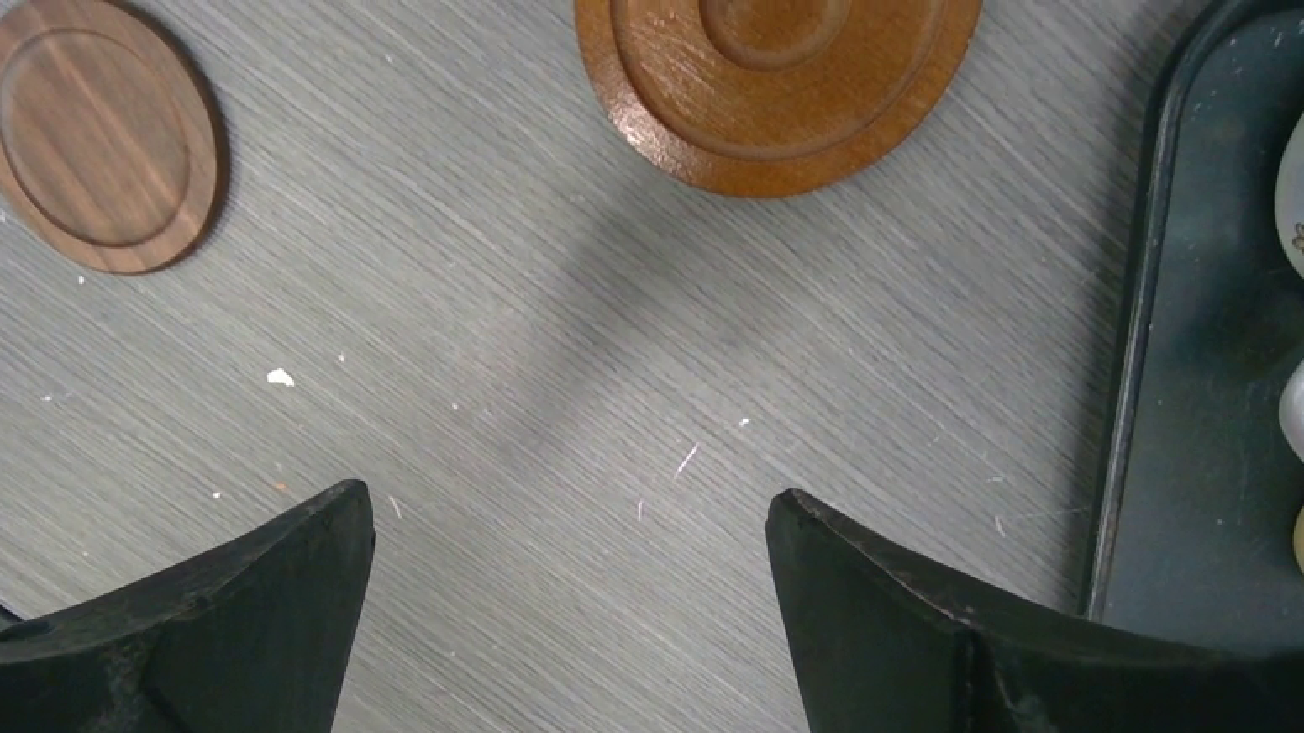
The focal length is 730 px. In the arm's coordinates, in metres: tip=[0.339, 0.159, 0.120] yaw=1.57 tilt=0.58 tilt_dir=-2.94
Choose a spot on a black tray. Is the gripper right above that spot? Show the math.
Black tray: pixel (1192, 575)
Spot straight below the gripper: (613, 369)
Error right in the picture ≈ 0.200 m
Error up in the picture ≈ -0.066 m
Picture right, in the arm's axes = (cos(yaw), sin(yaw)) = (cos(1.57), sin(1.57)) = (0.001, 1.000)
Picture up, in the arm's axes = (-sin(yaw), cos(yaw)) = (-1.000, 0.001)
Move = error right × picture right + error up × picture up = 0.200 × (0.001, 1.000) + (-0.066) × (-1.000, 0.001) = (0.066, 0.200) m
New position = tip + move = (0.339, 0.159) + (0.066, 0.200) = (0.405, 0.359) m
Distance to move = √(0.066² + 0.200²) = 0.211 m
Lined up (within 0.02 m)? 0.211 ≥ 0.02, so no
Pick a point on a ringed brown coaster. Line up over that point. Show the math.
Ringed brown coaster: pixel (762, 93)
Spot straight below the gripper: (613, 369)
Error right in the picture ≈ 0.043 m
Error up in the picture ≈ 0.087 m
Picture right, in the arm's axes = (cos(yaw), sin(yaw)) = (cos(1.57), sin(1.57)) = (0.001, 1.000)
Picture up, in the arm's axes = (-sin(yaw), cos(yaw)) = (-1.000, 0.001)
Move = error right × picture right + error up × picture up = 0.043 × (0.001, 1.000) + 0.087 × (-1.000, 0.001) = (-0.087, 0.043) m
New position = tip + move = (0.339, 0.159) + (-0.087, 0.043) = (0.252, 0.202) m
Distance to move = √((-0.087)² + 0.043²) = 0.097 m
Lined up before the move (within 0.02 m)? 0.097 ≥ 0.02, so no
